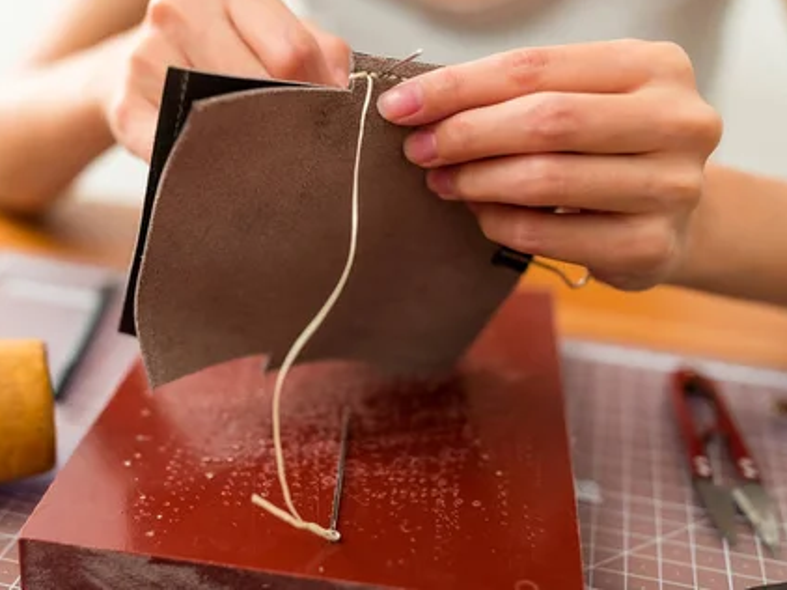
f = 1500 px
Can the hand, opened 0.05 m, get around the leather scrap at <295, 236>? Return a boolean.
false
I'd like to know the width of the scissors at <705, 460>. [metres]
0.021 m
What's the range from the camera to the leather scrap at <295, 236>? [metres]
0.443 m
